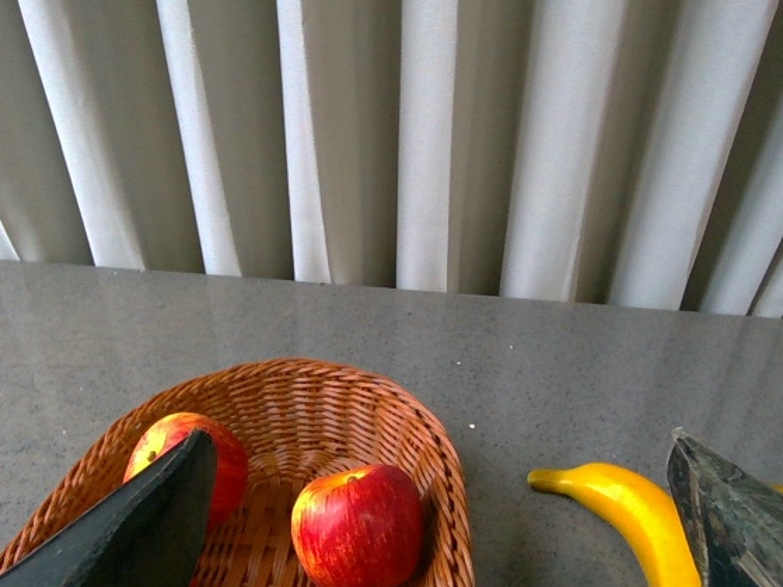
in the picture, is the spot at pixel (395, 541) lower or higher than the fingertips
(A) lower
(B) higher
(A)
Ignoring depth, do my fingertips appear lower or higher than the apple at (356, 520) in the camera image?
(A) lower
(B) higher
(B)
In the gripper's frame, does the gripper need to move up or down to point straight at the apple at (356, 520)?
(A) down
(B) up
(A)
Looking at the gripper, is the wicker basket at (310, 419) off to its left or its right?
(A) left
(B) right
(A)
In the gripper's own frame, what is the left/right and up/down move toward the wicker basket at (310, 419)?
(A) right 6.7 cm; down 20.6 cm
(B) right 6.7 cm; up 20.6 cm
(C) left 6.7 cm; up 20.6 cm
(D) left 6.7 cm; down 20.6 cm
(D)
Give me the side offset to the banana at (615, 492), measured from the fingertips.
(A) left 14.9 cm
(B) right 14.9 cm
(B)
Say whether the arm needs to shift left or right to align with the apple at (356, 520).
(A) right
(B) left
(B)
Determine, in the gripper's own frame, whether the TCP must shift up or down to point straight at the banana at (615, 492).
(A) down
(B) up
(A)
